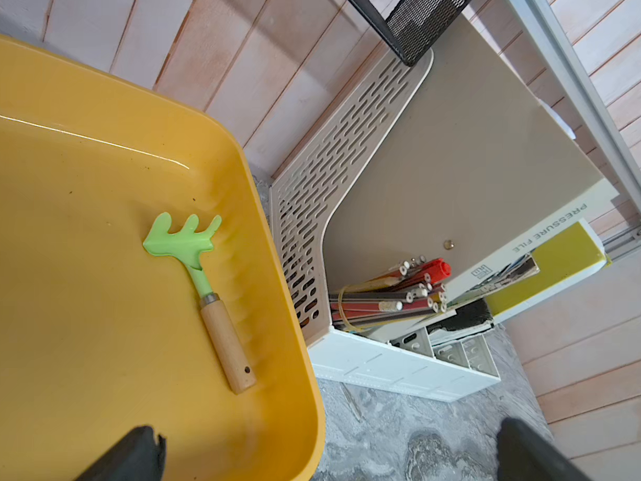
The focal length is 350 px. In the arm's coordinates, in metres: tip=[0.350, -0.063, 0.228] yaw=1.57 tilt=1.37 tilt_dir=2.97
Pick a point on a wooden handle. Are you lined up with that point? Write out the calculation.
Wooden handle: pixel (232, 357)
Where the gripper would land if lowered vertically: below the image
Offset right in the image ≈ 0.049 m
Offset up in the image ≈ 0.127 m
Image right, in the arm's axes = (cos(yaw), sin(yaw)) = (cos(1.57), sin(1.57)) = (0.001, 1.000)
Image up, in the arm's axes = (-sin(yaw), cos(yaw)) = (-1.000, 0.001)
Move = offset right × image right + offset up × image up = 0.049 × (0.001, 1.000) + 0.127 × (-1.000, 0.001) = (-0.127, 0.049) m
Target = tip + move = (0.350, -0.063) + (-0.127, 0.049) = (0.223, -0.014) m
Distance to move = √((-0.127)² + 0.049²) = 0.136 m
Lined up (within 0.02 m)? 0.136 ≥ 0.02, so no
